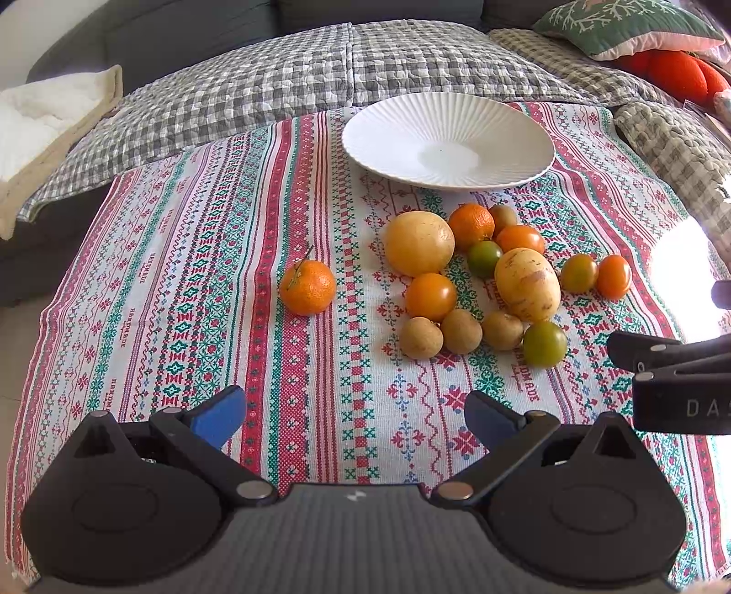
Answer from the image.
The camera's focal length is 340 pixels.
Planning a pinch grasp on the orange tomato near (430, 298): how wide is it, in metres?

about 0.033 metres

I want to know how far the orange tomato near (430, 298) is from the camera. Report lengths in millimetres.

about 207 millimetres

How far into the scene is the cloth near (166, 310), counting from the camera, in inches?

about 10.1 inches

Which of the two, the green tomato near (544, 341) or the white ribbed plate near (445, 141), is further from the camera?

the white ribbed plate

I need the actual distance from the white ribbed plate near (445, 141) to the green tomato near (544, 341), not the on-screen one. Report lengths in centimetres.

about 25.5 centimetres

